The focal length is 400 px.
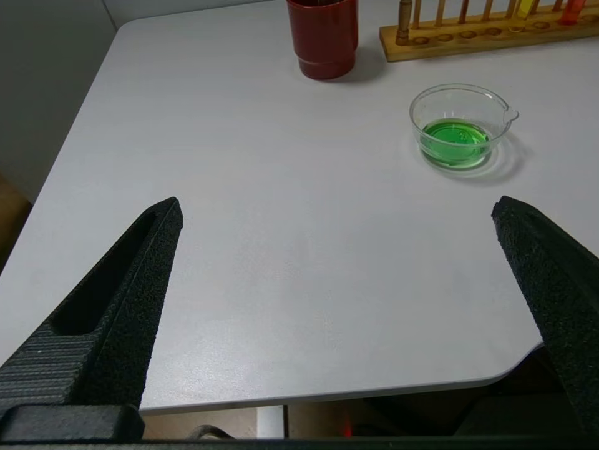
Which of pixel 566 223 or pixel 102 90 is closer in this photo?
pixel 566 223

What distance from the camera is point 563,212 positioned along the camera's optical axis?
1.095 feet

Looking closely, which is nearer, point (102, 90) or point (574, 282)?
point (574, 282)

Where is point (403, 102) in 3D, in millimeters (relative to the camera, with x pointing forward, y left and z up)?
(452, -118, 139)

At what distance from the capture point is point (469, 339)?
28.4cm

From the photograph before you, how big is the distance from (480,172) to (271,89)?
0.269 meters

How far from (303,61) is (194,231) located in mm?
252

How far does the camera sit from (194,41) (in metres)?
0.598

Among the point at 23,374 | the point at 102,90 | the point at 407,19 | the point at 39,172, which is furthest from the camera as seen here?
the point at 39,172

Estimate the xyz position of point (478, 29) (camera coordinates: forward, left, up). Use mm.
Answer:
(502, -228, 249)

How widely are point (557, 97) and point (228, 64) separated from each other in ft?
1.327

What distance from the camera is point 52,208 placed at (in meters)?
0.421

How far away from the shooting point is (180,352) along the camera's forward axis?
30.9cm

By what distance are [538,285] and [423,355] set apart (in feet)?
0.669

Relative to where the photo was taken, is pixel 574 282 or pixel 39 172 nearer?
pixel 574 282

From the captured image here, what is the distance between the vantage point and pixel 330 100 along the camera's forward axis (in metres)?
0.472

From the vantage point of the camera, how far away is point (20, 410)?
0.063 meters

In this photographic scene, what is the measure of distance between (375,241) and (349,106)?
7.50 inches

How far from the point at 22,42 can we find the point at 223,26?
38.0 cm

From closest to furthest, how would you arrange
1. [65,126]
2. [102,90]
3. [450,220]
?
[450,220], [102,90], [65,126]

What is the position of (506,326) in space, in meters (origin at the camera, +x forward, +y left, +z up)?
(0.284, -0.148, -0.073)

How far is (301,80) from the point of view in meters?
0.505

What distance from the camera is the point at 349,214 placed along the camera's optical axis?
0.365m
